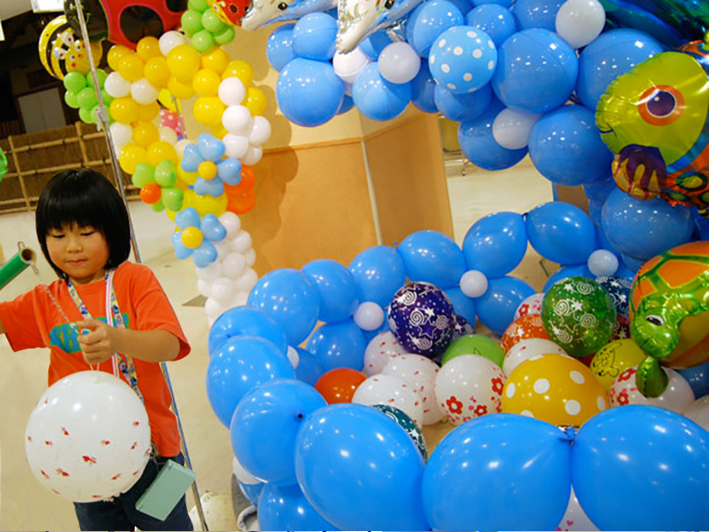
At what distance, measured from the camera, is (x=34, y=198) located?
143 centimetres

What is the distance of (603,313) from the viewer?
242 centimetres

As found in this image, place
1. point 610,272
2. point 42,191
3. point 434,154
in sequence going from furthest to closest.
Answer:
point 434,154 → point 610,272 → point 42,191

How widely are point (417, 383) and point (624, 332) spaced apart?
2.60 feet

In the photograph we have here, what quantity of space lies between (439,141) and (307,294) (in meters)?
2.33

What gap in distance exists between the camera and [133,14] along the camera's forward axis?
3225mm

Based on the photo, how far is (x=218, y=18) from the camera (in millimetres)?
3154

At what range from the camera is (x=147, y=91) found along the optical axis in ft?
11.0

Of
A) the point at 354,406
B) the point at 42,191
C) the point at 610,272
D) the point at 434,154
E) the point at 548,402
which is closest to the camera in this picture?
the point at 42,191

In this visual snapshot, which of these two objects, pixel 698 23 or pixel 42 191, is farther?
pixel 698 23

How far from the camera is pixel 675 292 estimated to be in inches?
69.9

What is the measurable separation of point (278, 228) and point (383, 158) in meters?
0.72

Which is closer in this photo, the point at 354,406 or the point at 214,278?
the point at 354,406

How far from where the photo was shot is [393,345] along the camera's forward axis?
2924 millimetres

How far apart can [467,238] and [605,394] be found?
3.65 ft

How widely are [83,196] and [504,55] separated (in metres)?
1.37

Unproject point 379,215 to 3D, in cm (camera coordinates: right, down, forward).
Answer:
(14, -27, 377)

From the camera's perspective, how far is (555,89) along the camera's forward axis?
2061 millimetres

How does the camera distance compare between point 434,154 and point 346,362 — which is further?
point 434,154

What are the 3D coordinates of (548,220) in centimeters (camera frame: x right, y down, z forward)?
(84, -20, 299)

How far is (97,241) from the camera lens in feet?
4.26

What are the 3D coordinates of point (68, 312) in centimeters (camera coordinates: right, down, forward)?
(-56, 9, 136)

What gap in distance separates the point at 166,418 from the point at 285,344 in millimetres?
1028
